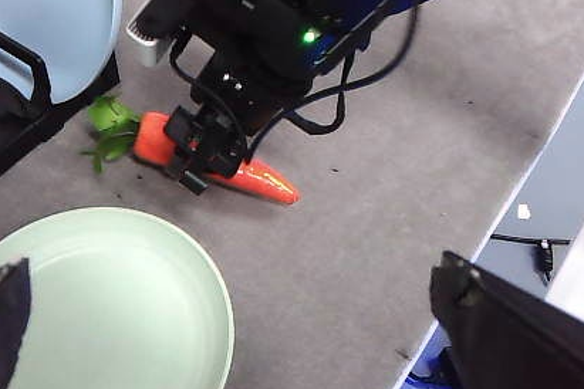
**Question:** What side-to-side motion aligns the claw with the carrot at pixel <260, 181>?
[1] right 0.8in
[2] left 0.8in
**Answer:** 1

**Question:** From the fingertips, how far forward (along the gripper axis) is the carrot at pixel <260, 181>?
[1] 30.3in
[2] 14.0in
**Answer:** 2

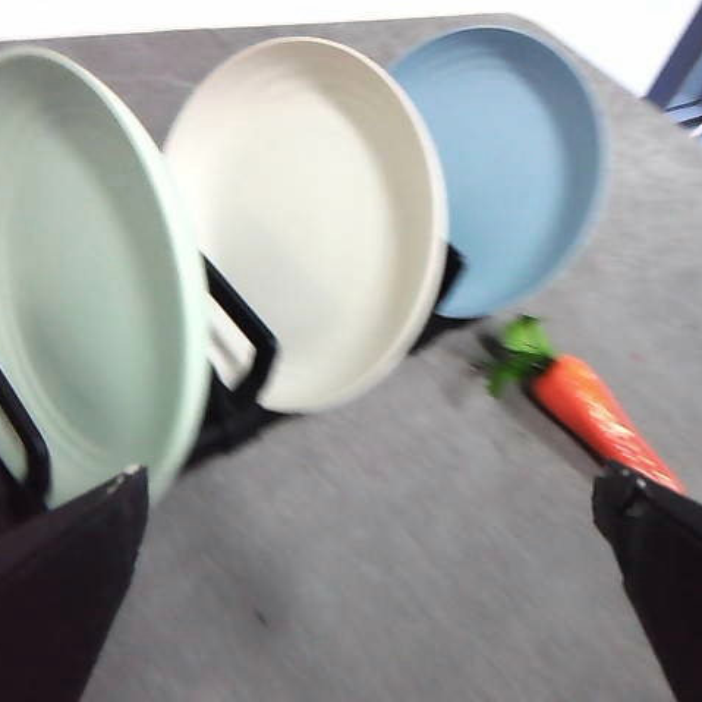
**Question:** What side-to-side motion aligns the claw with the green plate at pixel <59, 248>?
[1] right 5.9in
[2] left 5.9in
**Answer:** 2

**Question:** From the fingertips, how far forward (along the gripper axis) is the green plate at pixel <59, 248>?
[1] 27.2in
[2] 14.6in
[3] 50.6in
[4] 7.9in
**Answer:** 4

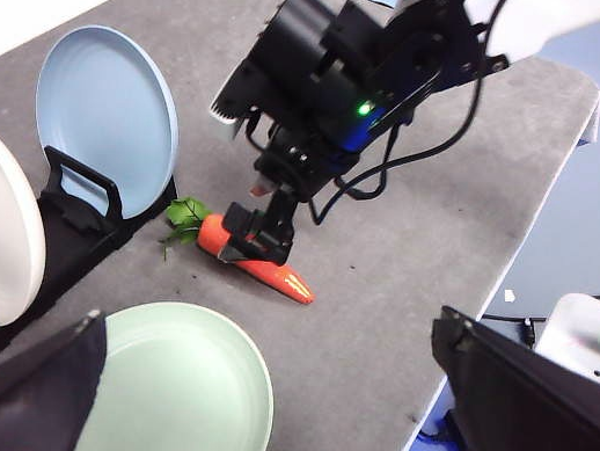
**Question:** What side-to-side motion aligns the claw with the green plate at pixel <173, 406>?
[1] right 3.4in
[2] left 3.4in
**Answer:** 2

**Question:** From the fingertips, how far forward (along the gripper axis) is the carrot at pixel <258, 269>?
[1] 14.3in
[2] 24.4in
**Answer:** 1

